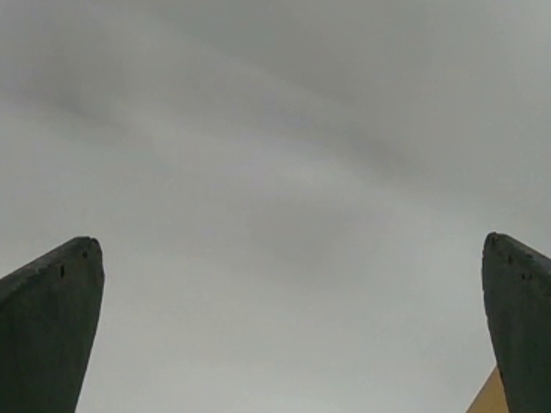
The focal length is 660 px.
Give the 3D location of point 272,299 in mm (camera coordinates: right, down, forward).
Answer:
(-1, 31, 228)

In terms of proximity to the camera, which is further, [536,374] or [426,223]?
[426,223]

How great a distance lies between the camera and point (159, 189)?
0.668 feet

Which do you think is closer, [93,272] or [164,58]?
[93,272]

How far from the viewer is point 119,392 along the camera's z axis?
26.4cm

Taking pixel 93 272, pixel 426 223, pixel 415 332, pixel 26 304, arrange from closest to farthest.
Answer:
1. pixel 26 304
2. pixel 93 272
3. pixel 426 223
4. pixel 415 332

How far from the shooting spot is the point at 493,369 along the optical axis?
0.24 meters

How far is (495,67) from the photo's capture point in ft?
0.54

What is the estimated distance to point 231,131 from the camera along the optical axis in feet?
0.62

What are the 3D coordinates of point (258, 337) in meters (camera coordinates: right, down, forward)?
(-0.006, 0.047, 0.240)

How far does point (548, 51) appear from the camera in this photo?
0.15m

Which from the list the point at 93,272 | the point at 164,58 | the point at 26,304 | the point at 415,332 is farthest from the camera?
the point at 415,332

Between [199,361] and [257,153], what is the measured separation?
0.313ft

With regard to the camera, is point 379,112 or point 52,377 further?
point 379,112

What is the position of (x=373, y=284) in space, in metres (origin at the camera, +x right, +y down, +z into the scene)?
(0.033, 0.026, 0.221)

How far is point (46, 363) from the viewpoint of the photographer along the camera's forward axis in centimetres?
11.7

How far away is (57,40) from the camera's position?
17.6 centimetres

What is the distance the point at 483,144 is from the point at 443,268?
4.9cm

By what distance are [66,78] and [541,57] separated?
12.6cm

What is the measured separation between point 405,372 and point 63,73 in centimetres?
15.8

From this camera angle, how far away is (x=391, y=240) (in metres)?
0.21

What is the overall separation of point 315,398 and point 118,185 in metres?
0.12

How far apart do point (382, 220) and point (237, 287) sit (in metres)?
0.06
